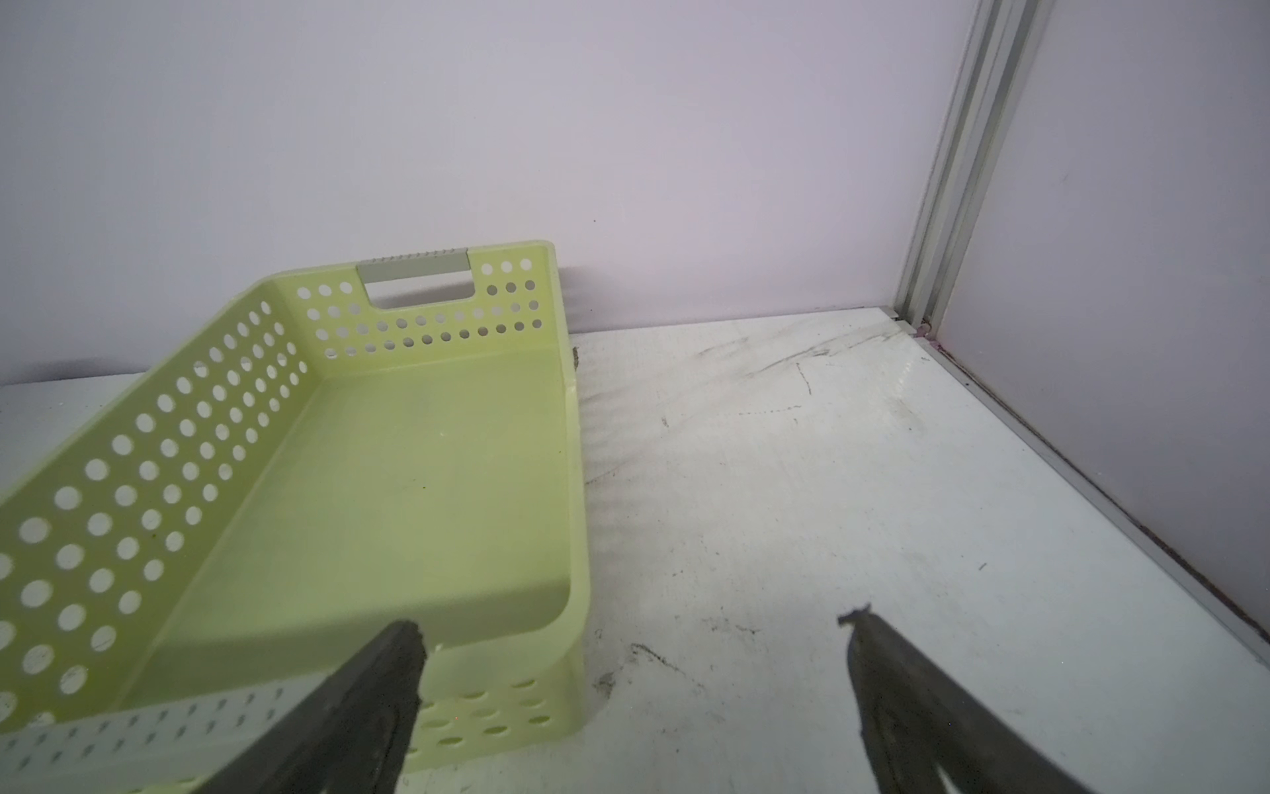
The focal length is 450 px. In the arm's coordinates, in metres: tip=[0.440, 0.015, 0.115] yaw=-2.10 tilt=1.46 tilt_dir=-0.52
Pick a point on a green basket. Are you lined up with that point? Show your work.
Green basket: at (328, 478)
Where the gripper would land if lowered straight down: below the image
Offset right in the image ~ -0.183 m
Offset up in the image ~ 0.145 m
Image right, in the arm's axes = (cos(yaw), sin(yaw)) = (cos(-2.10), sin(-2.10)) = (-0.505, -0.863)
Image up, in the arm's axes = (-sin(yaw), cos(yaw)) = (0.863, -0.505)
Move = offset right * image right + offset up * image up = -0.183 * (-0.505, -0.863) + 0.145 * (0.863, -0.505) = (0.218, 0.085) m
Goal = tip + move = (0.440, 0.015) + (0.218, 0.085) = (0.658, 0.100) m
Length of the move = sqrt(0.218**2 + 0.085**2) = 0.234 m
Lined up (within 0.02 m)? 0.234 >= 0.02, so no
